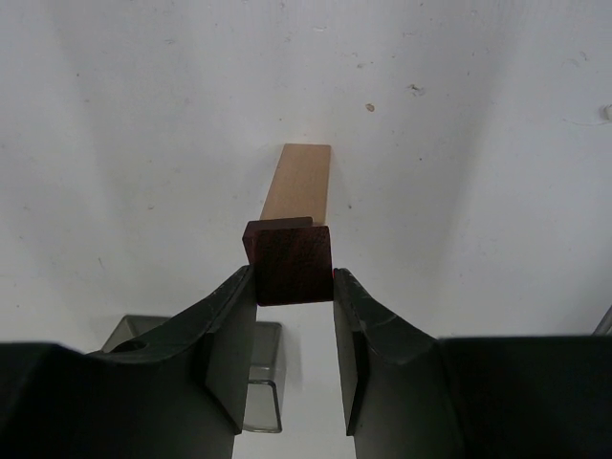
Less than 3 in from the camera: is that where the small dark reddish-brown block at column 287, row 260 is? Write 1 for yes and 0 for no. 0
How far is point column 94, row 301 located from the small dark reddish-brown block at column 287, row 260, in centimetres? 28.2
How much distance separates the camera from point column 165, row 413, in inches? 2.3
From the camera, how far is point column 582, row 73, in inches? 8.0
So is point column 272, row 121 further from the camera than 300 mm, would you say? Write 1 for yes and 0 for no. 0
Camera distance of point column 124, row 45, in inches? 8.3
